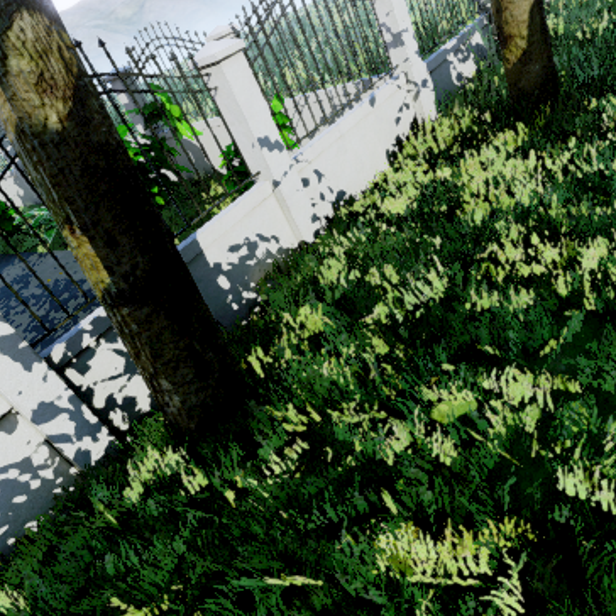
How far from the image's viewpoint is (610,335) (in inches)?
128

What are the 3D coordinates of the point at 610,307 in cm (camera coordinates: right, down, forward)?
(213, -1, 357)

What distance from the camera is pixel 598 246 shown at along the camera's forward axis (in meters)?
4.06

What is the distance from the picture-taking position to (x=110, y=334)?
492 cm

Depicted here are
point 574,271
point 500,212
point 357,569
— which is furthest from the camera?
point 500,212

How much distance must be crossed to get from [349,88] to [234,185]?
255 cm

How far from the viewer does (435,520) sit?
322cm

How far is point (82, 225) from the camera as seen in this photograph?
11.5 ft

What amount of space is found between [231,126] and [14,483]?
3869mm

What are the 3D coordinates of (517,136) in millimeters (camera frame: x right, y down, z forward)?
(2520, -2051, 6293)

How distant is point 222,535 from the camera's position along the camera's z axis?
3636 mm

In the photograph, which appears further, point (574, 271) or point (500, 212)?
point (500, 212)

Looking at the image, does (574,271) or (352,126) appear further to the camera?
(352,126)

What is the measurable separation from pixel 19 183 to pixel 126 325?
53.3 feet

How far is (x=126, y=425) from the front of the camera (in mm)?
5035

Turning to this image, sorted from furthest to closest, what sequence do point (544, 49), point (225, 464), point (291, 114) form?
point (291, 114), point (544, 49), point (225, 464)

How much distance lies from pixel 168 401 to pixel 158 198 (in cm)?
644

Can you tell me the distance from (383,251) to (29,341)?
600 centimetres

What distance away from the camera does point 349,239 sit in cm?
563

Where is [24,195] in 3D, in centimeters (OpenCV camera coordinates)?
(-853, -341, 1820)

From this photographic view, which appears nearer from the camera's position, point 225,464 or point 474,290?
point 225,464

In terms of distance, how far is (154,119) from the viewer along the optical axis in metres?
9.31

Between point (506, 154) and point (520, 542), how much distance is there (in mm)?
5262
